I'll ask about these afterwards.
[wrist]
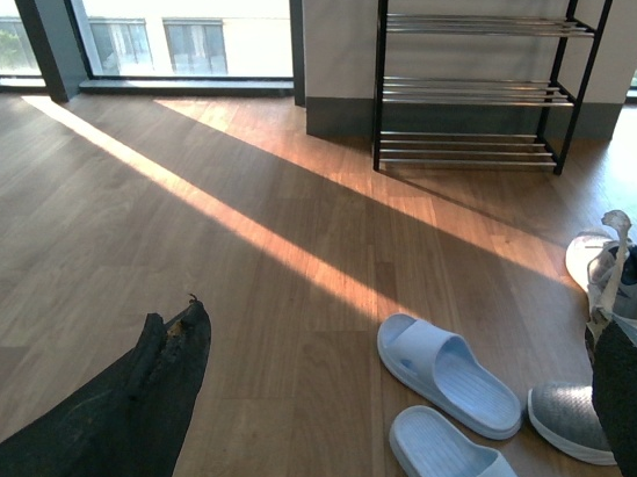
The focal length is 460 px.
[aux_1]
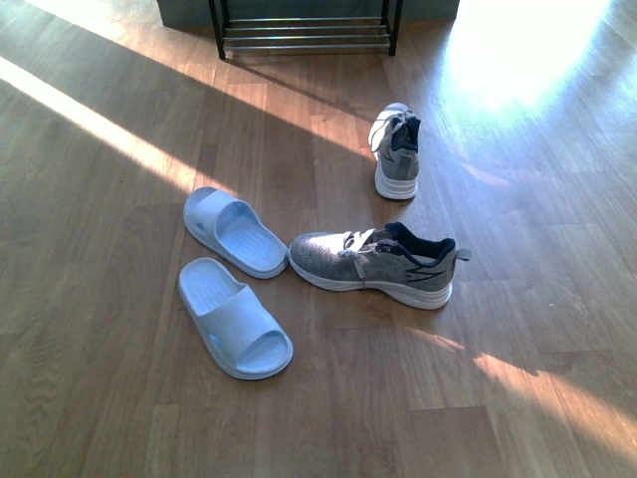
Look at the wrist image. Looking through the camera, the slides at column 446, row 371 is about 66.7 centimeters away.
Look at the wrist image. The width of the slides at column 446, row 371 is 9.8 centimeters.
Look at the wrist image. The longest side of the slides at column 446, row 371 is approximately 23.4 centimeters.
